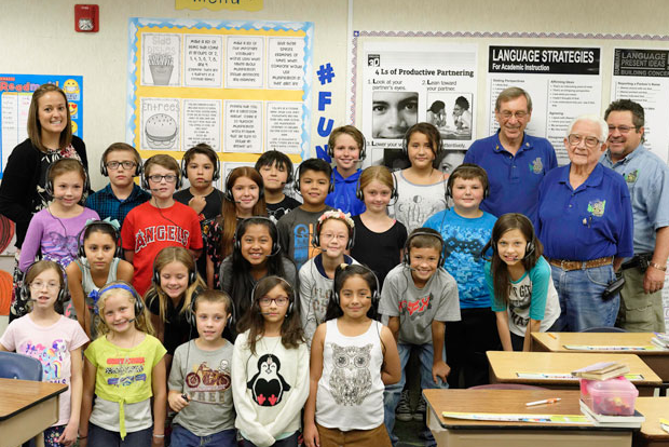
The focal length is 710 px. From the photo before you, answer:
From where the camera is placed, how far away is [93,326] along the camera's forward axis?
11.4 ft

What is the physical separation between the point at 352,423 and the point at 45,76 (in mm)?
2795

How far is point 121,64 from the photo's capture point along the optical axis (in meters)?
4.28

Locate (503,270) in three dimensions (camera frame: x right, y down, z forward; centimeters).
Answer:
(82, 23, 348)

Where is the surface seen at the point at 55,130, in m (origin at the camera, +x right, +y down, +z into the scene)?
(-1.49, -0.50, 3.77)

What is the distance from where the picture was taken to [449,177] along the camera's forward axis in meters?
3.84

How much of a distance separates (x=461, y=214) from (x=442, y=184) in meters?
0.31

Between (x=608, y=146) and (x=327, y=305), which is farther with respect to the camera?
(x=608, y=146)

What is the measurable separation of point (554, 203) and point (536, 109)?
2.72ft

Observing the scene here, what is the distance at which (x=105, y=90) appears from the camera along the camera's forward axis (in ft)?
14.1

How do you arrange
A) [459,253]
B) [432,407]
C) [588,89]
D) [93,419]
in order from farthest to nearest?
[588,89] > [459,253] > [93,419] > [432,407]

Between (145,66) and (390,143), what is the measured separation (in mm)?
1558

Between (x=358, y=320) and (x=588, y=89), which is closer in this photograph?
(x=358, y=320)

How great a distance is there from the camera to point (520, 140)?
412 cm

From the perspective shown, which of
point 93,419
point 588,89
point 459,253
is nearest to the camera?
point 93,419

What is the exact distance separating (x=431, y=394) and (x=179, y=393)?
3.99 feet

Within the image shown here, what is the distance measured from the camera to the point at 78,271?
342cm

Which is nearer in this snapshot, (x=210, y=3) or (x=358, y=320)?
(x=358, y=320)

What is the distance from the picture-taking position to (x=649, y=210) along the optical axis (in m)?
4.18

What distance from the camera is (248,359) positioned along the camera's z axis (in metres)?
3.11

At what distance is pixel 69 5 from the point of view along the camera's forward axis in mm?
4244

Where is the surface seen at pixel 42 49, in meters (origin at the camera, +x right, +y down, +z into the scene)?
(-1.76, -1.05, 4.26)

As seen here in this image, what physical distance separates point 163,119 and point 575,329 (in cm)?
266
